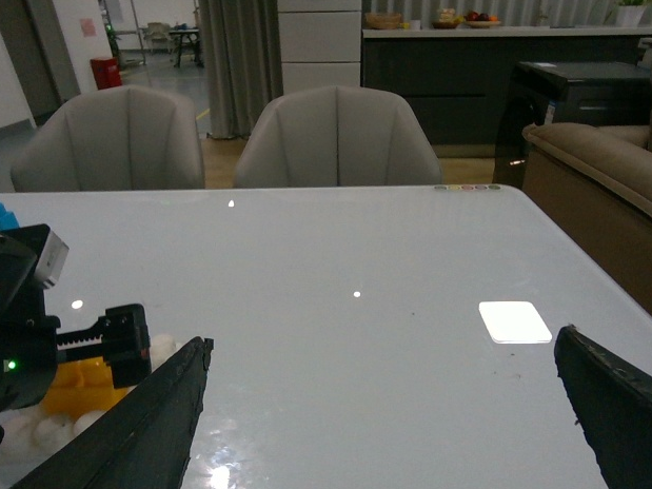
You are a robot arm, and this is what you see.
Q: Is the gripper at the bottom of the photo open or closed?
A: Open
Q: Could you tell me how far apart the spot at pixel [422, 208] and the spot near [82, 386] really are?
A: 633 mm
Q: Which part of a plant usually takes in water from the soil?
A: The roots
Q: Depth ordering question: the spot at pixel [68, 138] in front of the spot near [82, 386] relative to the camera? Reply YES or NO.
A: NO
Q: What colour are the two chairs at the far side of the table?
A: The two chairs are grey.
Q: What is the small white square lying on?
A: The small white square is lying on the table.
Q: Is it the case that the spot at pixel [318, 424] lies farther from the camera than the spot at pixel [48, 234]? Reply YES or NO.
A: YES
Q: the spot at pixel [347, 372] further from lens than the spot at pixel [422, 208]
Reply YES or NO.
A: NO
